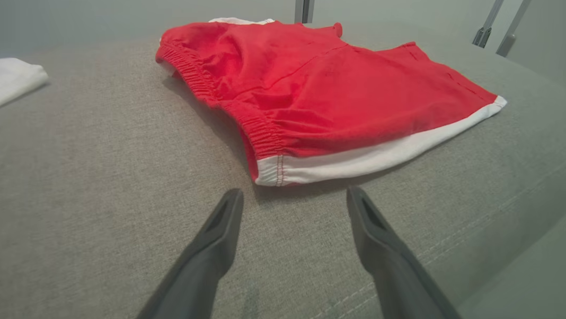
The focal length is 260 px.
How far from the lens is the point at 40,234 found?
0.143 meters

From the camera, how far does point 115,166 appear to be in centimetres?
17.9

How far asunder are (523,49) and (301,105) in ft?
4.322

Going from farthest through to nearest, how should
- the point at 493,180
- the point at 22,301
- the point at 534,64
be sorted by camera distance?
the point at 534,64 > the point at 493,180 > the point at 22,301

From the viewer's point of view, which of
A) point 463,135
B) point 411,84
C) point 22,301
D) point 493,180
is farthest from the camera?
point 411,84

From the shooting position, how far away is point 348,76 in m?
0.283

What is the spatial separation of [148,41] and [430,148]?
371 mm

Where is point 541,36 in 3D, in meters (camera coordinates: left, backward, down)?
(-1.005, -0.931, -0.484)

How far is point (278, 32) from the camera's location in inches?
13.95

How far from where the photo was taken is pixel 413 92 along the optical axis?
0.893ft

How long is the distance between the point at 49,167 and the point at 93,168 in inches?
1.10

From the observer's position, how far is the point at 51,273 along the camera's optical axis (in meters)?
0.131

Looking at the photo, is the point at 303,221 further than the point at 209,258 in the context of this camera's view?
Yes

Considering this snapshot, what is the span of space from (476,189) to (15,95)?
40.1 centimetres

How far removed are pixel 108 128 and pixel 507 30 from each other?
1485mm

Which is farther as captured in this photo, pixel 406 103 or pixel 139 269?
pixel 406 103

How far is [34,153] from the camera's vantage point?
182 millimetres

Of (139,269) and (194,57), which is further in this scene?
(194,57)

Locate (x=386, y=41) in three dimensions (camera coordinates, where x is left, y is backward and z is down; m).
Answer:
(-0.167, -0.419, -0.190)

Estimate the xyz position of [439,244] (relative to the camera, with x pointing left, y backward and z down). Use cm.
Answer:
(-11.1, -17.3, 6.0)

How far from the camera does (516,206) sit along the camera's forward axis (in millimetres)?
204

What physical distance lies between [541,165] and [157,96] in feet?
1.225

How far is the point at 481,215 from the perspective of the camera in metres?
0.192
